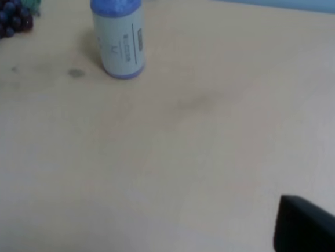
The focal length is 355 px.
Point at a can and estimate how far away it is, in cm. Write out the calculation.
Pixel: (117, 46)
Edges: (96, 40), (143, 37)
Span in pixels = sqrt((143 - 96)^2 + (40 - 37)^2) = 47 px
Real span: about 6.0 cm
Distance = focal length * real span / span in pixels = 355 * 6.0 / 47 = 45.3 cm
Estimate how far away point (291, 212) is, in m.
0.110
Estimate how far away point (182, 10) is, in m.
0.599
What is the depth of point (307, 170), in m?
0.420
